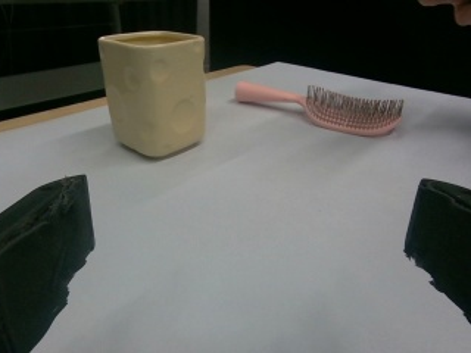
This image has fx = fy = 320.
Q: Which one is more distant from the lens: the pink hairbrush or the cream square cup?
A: the pink hairbrush
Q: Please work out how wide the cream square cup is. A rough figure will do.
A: 10 cm
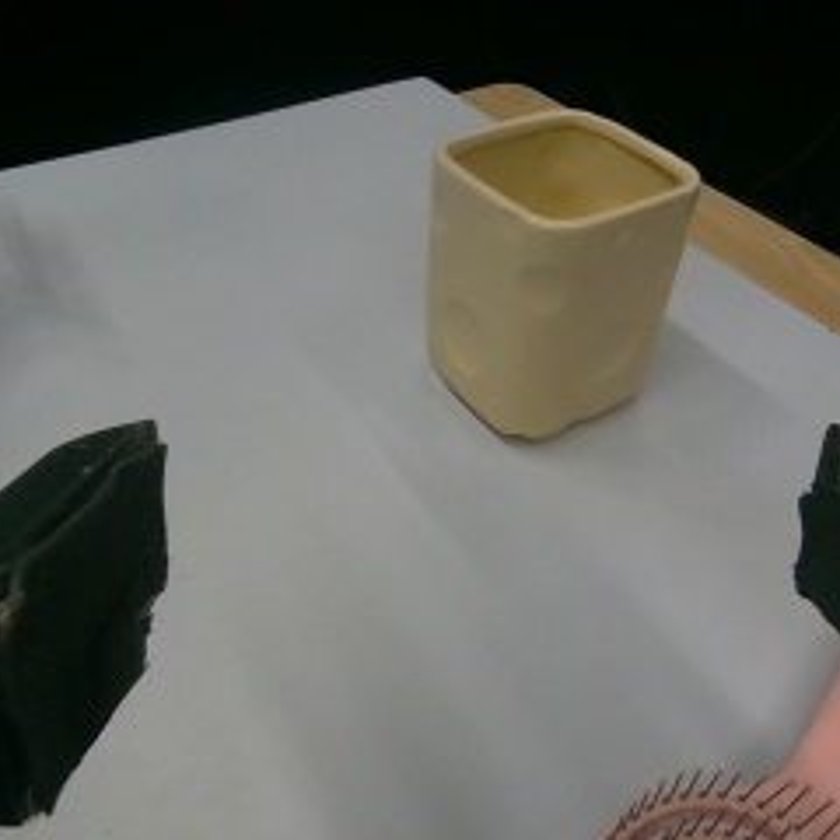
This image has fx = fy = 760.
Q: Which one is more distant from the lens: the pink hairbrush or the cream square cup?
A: the cream square cup
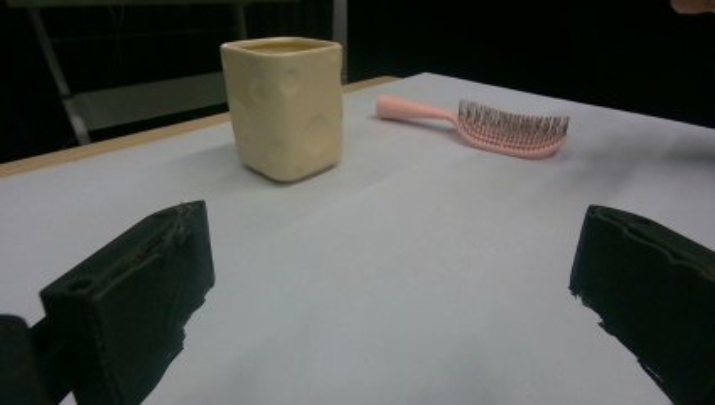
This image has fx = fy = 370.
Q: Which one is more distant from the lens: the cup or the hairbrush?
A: the hairbrush
